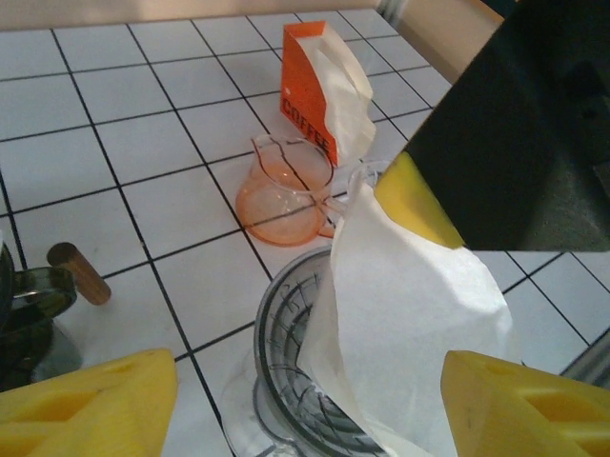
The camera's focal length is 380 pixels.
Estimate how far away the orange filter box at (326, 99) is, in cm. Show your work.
Actual size ≈ 16.8 cm
Edges: (320, 21), (331, 163)
Size in the image = √((331 − 320)² + (163 − 21)²) = 142 px
Distance from the camera = focal length × actual size ÷ size in the image = 380 × 16.8 ÷ 142 = 45.0 cm
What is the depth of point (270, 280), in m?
0.387
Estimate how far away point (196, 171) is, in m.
0.441
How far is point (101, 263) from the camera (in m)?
0.355
